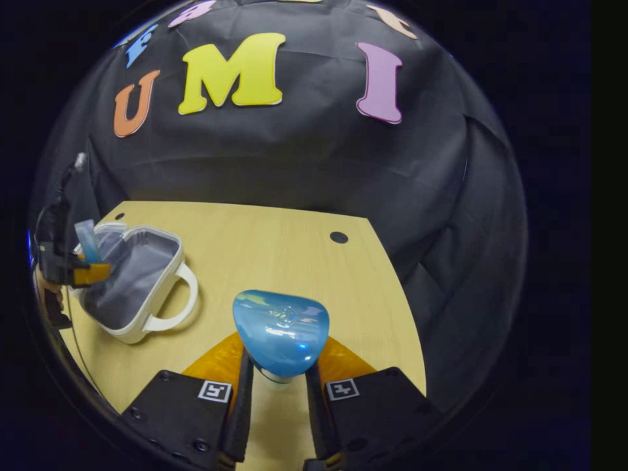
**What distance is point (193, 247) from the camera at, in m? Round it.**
about 0.47 m

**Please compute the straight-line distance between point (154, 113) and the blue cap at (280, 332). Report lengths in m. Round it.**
about 0.80 m

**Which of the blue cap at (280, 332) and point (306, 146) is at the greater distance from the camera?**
point (306, 146)

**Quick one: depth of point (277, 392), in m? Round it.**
about 0.22 m

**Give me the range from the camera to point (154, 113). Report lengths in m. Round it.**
about 0.45 m

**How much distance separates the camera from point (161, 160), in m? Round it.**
about 0.56 m

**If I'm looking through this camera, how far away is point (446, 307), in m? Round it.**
about 0.80 m

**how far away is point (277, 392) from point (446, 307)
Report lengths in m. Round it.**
about 0.89 m

